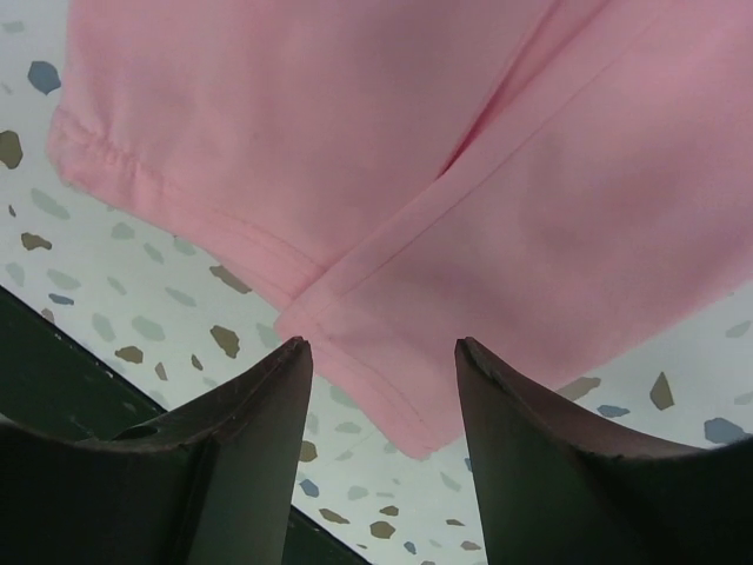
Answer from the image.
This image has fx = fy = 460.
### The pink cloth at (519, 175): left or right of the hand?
right

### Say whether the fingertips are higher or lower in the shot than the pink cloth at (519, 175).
lower

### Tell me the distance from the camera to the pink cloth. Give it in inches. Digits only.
6.0

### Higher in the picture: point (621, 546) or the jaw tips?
the jaw tips

